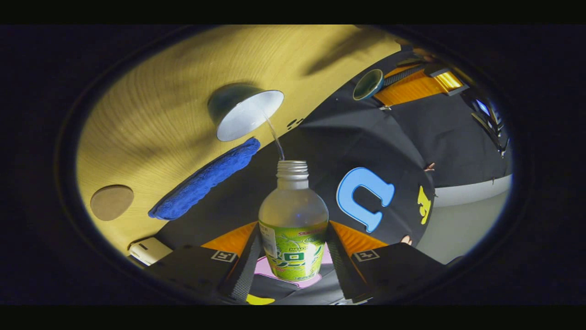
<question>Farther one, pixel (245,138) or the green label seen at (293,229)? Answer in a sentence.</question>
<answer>Pixel (245,138) is the farther one.</answer>
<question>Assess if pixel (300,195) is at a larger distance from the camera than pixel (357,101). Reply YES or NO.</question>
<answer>NO.</answer>
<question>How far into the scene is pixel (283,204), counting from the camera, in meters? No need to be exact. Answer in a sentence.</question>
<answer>It's 0.11 m away.</answer>
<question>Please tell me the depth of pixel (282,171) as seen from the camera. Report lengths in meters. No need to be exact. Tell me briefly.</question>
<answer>Looks like 0.12 m.</answer>
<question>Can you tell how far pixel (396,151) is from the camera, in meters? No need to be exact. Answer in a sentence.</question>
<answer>I'd estimate 0.47 m.</answer>
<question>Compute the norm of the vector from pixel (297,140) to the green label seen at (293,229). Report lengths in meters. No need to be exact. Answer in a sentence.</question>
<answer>My estimate is 0.57 m.</answer>
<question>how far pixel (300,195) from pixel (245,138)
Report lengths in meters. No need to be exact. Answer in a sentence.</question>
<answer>My estimate is 0.27 m.</answer>
